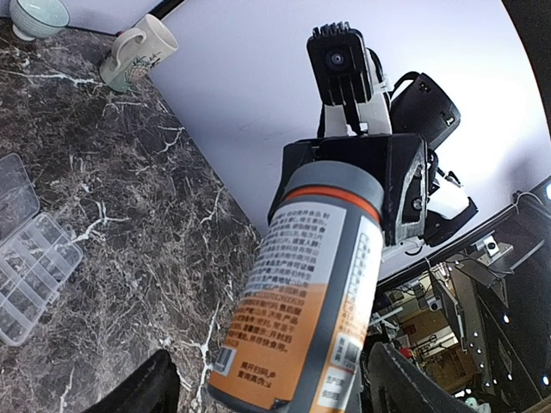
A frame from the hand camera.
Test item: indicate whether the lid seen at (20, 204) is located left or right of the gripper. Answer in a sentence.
To center on the lid seen at (20, 204), the arm must translate left.
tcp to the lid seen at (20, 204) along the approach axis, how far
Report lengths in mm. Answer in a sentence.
Ignoring sideways offset, the lid seen at (20, 204) is ahead of the fingertips along the gripper's axis by 146 mm.
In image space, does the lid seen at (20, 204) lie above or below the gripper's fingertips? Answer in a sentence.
The lid seen at (20, 204) appears above the gripper's fingertips in the image.
